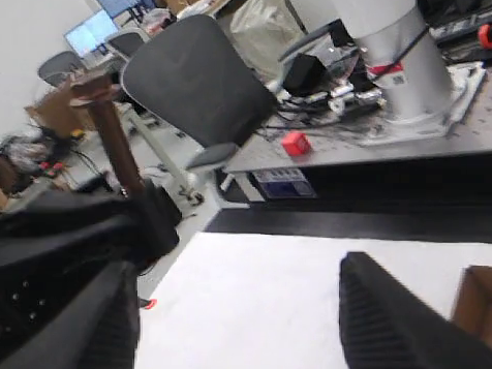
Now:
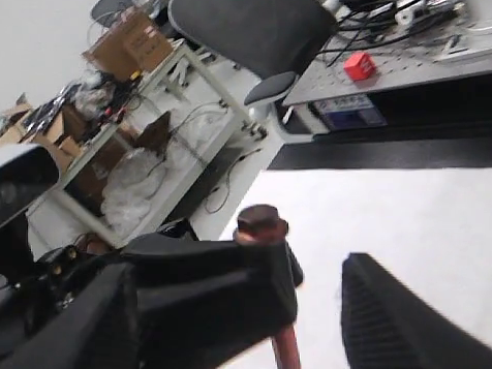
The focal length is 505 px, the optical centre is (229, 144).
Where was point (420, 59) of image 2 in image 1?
[348, 142]
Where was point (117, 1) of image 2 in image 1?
[67, 62]
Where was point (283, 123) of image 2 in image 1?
[221, 189]
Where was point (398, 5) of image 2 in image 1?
[332, 95]
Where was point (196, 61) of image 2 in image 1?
[141, 125]
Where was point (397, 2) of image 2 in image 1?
[331, 92]
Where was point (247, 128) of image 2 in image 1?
[184, 193]
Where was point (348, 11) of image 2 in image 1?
[289, 95]
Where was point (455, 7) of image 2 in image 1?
[379, 102]
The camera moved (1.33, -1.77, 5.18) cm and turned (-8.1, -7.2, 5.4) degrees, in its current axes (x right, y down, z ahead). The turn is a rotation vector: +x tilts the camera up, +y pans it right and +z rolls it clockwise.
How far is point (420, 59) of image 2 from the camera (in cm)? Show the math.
Match in image 1: (348, 142)
Lens distortion: small
Without the rotation = (348, 142) rotated by (8.1, 7.2, -5.4) degrees = (415, 54)
Disparity in x = 415 − 420 = -5 px, too small to triangulate
Depth ≈ 73.9 cm
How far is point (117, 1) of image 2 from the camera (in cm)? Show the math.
Match in image 1: (67, 62)
Lens distortion: small
Without the rotation = (67, 62) rotated by (8.1, 7.2, -5.4) degrees = (121, 3)
Disparity in x = 121 − 117 = 4 px, too small to triangulate
Depth ≈ 501.9 cm
